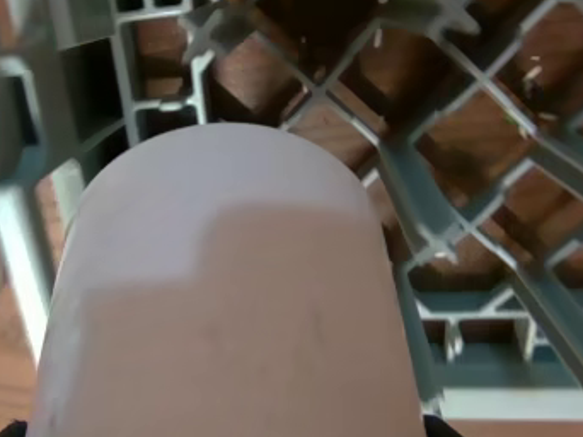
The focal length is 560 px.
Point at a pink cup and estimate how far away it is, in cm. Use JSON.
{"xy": [217, 302], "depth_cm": 7.8}
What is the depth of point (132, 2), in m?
0.20
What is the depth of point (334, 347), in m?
0.08
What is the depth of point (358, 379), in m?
0.08
